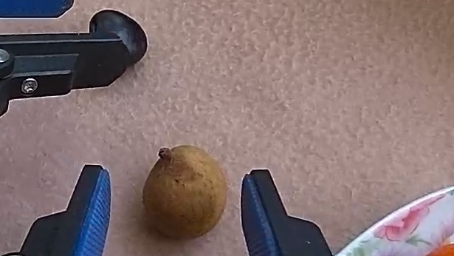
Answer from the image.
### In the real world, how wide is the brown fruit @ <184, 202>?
0.027 meters.

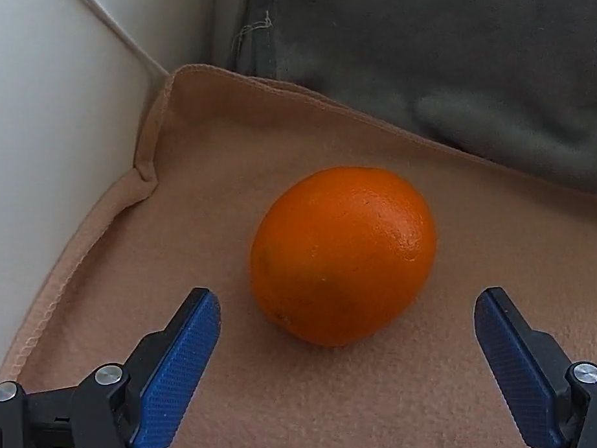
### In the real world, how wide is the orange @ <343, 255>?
0.074 meters.

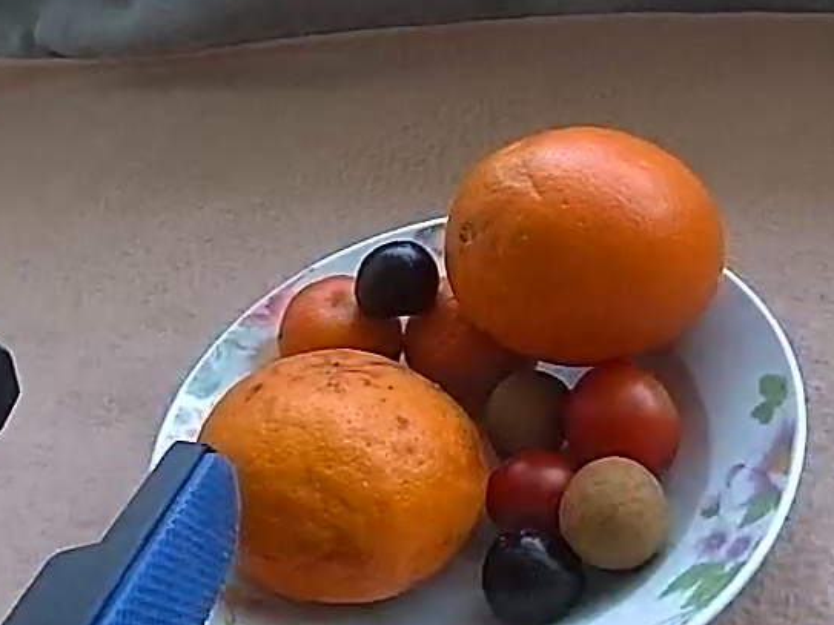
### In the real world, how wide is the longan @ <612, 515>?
0.027 meters.

